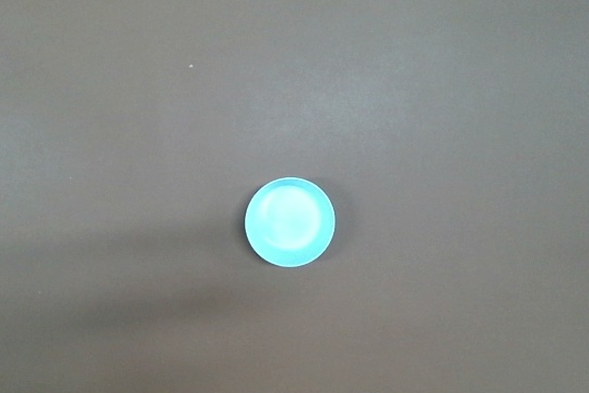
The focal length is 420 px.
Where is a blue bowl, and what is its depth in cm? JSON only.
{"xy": [289, 222], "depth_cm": 60.5}
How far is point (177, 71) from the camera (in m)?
0.568
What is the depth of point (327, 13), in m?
0.550
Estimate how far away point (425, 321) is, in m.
0.634
